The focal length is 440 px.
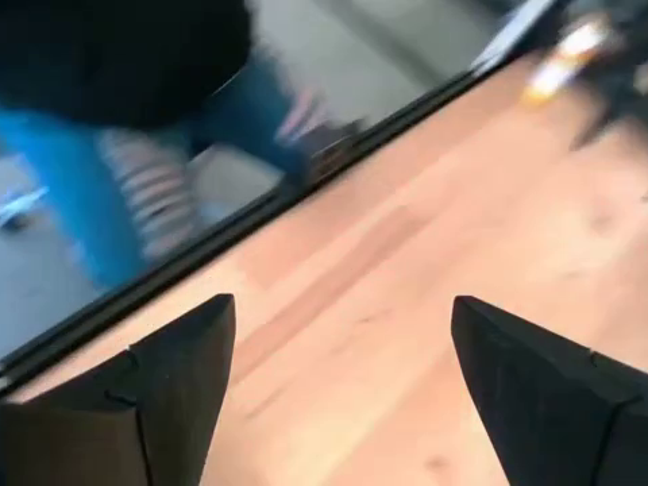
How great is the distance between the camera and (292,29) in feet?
6.183

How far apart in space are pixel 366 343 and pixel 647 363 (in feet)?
0.909

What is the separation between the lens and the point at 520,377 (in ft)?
0.263

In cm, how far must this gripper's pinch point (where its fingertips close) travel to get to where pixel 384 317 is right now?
29.2

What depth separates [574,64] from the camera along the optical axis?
53.6 centimetres

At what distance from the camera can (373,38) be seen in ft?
6.438

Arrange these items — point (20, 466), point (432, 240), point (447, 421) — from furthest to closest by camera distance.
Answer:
point (432, 240) → point (447, 421) → point (20, 466)

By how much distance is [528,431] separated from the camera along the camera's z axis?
78mm

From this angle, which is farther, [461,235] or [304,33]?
[304,33]

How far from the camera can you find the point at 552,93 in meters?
0.576

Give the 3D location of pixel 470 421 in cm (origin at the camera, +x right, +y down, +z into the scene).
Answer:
(11.9, 14.6, 36.4)

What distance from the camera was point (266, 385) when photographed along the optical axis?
0.344 meters

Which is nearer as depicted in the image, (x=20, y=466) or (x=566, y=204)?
(x=20, y=466)

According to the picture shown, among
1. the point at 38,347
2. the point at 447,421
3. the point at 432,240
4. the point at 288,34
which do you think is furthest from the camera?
the point at 288,34

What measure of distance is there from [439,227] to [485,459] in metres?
0.215

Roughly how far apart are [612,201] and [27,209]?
1375mm

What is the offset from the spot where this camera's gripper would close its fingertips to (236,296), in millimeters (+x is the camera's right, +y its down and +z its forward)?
(-81, 28, 266)

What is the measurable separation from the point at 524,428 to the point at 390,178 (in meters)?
0.412

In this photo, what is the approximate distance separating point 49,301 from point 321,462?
1.066 metres

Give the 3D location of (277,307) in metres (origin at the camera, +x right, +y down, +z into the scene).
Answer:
(-0.041, 0.055, 0.378)

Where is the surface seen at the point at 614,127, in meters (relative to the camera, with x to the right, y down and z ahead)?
(0.392, -0.156, 0.603)

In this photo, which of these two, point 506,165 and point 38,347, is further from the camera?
point 506,165

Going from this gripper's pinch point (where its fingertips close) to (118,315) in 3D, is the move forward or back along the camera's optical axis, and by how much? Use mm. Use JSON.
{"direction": "forward", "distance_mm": 236}

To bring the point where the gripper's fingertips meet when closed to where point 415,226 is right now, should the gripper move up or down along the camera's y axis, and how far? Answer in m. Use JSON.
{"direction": "up", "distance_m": 0.035}

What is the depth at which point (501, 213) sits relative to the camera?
0.483 meters

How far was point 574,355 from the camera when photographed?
7.5 centimetres

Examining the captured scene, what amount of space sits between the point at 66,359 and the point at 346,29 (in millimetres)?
1966
